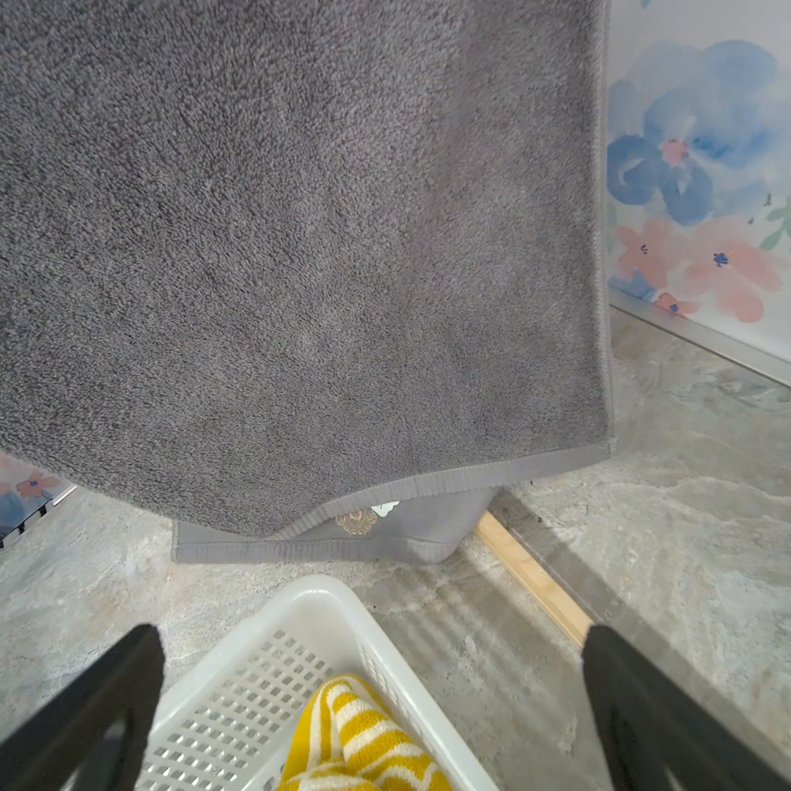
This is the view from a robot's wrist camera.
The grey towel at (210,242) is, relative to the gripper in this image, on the left.
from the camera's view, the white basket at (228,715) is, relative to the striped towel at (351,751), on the left.
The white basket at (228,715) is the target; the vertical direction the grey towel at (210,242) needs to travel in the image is down.
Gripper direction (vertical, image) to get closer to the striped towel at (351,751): down.
